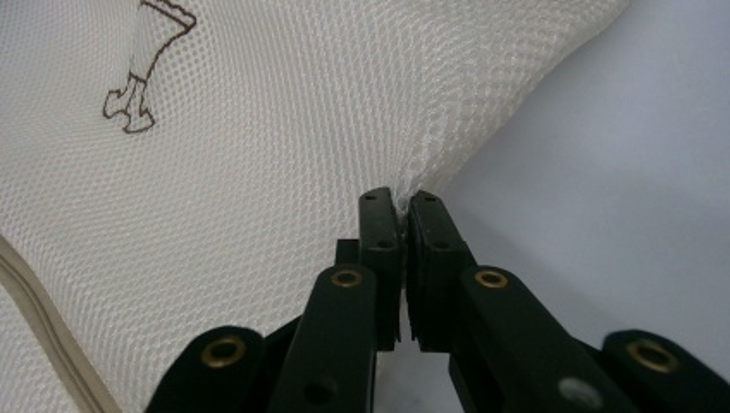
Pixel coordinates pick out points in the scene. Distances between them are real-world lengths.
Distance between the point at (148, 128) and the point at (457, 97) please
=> 0.155m
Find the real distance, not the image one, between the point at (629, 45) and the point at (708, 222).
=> 0.077m
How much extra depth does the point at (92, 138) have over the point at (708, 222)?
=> 0.077m
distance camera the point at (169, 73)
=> 0.186m
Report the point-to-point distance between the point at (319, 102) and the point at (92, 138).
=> 0.130m
